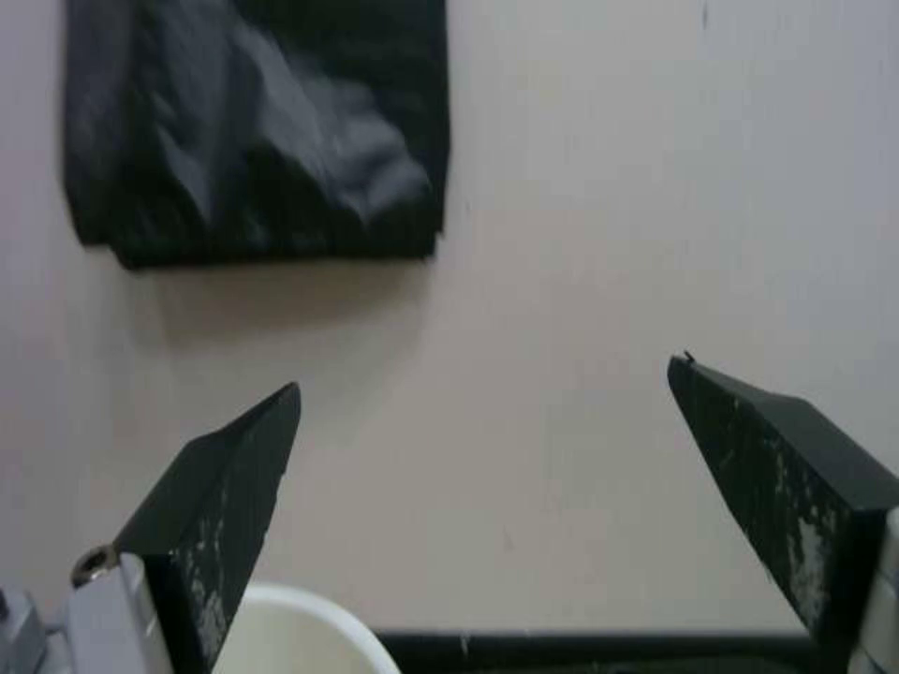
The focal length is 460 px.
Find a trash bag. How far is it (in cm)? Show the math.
Position in the image: (239, 129)
Edges: (64, 133), (449, 133)
Size in the image = 449 - 64 = 385 px
Real size ≈ 32.4 cm
Distance = focal length · real size / size in the image = 460 · 32.4 / 385 = 38.7 cm
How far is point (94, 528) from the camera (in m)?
0.555
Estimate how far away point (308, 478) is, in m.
0.548
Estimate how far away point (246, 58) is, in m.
0.392
